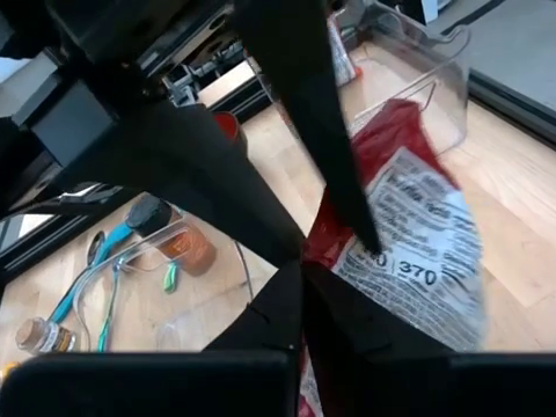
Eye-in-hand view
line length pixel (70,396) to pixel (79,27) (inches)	3.1
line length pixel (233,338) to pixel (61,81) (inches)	3.0
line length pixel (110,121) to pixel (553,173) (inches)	13.9
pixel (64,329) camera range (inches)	17.8
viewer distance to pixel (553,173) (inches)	12.5
